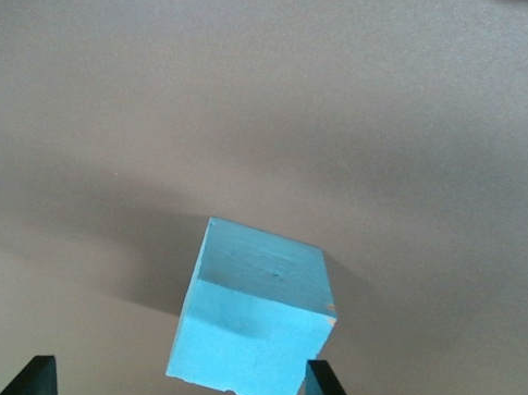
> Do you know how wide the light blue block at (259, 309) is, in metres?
0.062 metres
